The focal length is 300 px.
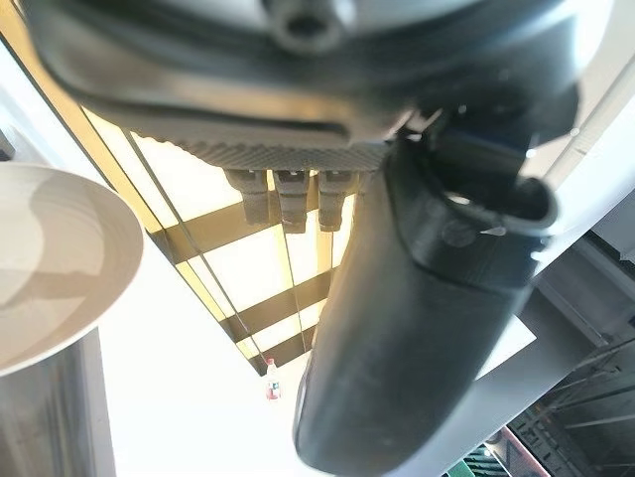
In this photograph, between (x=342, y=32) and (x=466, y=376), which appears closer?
(x=342, y=32)

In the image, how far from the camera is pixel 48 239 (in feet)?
0.825

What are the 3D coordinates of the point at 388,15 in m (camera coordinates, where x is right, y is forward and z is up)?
(0.007, 0.039, 0.031)

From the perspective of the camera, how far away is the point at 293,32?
0.133ft

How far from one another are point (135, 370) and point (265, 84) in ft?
1.135

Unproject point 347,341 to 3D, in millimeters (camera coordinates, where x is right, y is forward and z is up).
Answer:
(4, 71, -21)

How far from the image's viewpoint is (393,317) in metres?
0.062

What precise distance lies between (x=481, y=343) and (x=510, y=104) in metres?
0.045

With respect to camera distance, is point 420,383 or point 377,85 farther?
point 420,383

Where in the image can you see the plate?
(50, 258)

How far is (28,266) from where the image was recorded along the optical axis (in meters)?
0.232

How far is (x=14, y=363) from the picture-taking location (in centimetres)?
17.4

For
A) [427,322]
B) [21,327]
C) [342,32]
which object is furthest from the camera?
[21,327]

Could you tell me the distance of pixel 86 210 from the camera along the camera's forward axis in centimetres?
27.4

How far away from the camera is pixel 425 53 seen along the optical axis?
43 millimetres

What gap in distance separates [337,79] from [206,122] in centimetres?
2.6

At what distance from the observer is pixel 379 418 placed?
0.261ft
